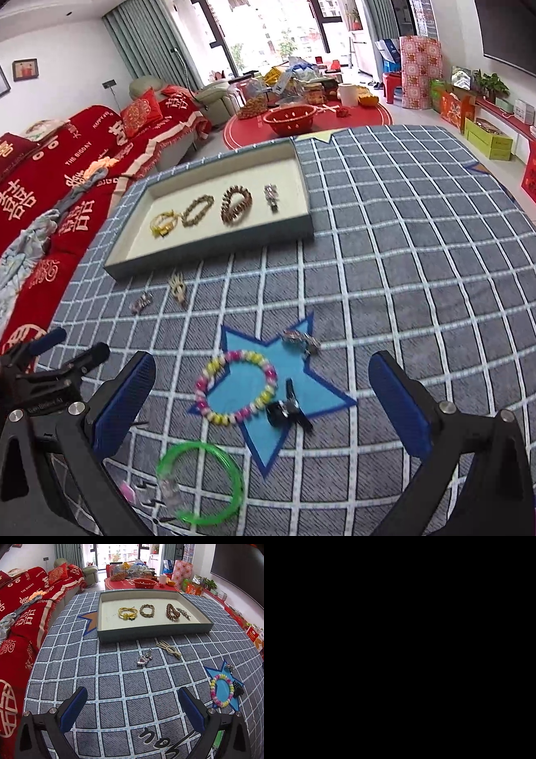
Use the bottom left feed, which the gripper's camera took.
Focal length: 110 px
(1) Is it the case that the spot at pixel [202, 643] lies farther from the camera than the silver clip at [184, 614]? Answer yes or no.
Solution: No
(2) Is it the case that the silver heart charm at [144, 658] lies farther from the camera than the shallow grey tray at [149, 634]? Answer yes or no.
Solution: No
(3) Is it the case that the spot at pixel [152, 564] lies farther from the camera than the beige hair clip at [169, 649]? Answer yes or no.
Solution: Yes
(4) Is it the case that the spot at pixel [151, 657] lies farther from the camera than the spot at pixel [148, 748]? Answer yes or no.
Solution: Yes
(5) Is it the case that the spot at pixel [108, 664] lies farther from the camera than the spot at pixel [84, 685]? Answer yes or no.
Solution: Yes
